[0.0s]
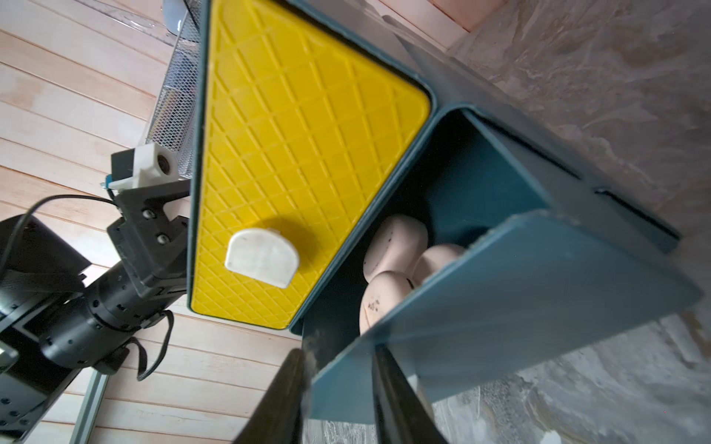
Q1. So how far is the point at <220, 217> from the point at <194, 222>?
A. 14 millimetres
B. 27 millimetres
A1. A

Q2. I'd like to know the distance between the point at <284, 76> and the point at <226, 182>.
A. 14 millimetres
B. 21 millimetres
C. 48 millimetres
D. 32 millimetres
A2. C

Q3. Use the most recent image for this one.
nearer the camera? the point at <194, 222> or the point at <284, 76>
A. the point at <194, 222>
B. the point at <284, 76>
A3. B

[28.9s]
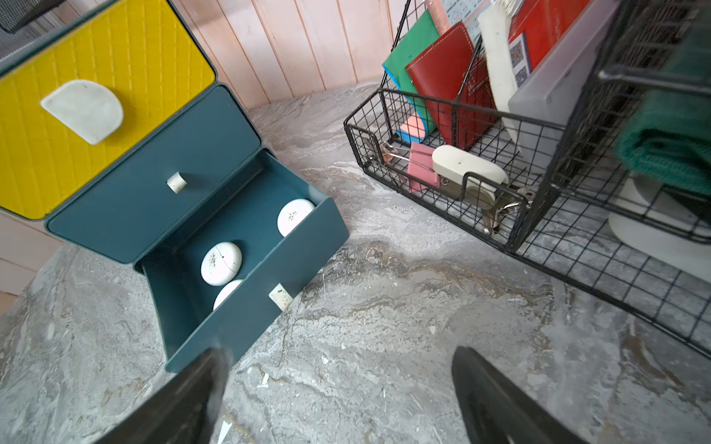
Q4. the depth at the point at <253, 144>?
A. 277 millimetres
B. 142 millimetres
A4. A

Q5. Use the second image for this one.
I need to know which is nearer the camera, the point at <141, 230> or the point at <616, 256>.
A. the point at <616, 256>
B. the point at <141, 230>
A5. A

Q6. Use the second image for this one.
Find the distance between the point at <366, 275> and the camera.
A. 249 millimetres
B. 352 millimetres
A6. A

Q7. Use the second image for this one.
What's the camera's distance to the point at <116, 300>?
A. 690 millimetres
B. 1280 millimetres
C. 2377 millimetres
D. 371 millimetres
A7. D

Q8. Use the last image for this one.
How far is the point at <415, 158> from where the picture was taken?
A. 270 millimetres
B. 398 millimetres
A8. A

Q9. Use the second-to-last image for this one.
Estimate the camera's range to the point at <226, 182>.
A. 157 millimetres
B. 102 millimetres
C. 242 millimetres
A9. B

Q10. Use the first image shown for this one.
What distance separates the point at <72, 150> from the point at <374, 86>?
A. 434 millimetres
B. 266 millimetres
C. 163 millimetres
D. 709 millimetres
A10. D

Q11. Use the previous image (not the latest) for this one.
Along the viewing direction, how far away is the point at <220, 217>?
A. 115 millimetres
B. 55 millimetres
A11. A

